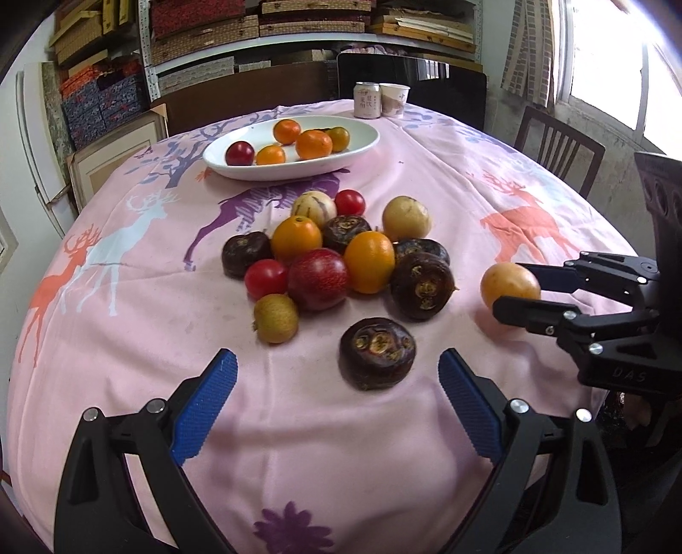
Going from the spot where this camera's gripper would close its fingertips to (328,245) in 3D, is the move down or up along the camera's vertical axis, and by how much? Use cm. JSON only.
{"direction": "up", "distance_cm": 6.1}

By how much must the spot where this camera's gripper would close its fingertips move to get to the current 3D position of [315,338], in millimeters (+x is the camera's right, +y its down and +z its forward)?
(-13, 0, 24)

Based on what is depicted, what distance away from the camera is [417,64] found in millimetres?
1976

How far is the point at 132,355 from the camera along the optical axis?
137 mm

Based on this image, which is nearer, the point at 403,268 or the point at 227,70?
the point at 403,268

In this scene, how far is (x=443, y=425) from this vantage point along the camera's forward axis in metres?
0.107

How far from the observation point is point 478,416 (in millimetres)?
70

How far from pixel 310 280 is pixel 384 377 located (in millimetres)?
67

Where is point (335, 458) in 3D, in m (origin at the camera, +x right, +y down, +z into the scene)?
(-0.001, 0.080, 0.099)

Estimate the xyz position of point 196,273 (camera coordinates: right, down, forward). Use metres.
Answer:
(-0.116, -0.006, 0.194)

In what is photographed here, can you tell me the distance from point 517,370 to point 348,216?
169 mm

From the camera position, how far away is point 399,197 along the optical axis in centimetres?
20.0

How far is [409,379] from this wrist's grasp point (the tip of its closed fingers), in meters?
0.044

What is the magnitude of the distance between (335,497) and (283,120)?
44.9cm

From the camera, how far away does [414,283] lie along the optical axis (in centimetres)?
14.9

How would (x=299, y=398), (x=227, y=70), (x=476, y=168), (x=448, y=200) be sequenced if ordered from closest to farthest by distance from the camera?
1. (x=299, y=398)
2. (x=448, y=200)
3. (x=476, y=168)
4. (x=227, y=70)

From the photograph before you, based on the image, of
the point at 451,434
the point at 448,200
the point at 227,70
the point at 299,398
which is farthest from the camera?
the point at 227,70

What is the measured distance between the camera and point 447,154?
1.179 ft

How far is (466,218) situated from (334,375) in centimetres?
20.5

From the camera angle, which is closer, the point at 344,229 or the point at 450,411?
the point at 450,411

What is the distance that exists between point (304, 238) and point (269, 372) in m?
0.092

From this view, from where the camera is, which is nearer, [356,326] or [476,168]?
[356,326]

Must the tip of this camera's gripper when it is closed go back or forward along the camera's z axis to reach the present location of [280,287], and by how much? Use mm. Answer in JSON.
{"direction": "forward", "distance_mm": 31}

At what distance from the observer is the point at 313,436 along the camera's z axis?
0.352 ft

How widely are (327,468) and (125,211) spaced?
1.279ft

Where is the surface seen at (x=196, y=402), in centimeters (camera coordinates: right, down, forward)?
(-4.8, 4.1, 7.3)

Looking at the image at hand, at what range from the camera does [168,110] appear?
0.863 metres
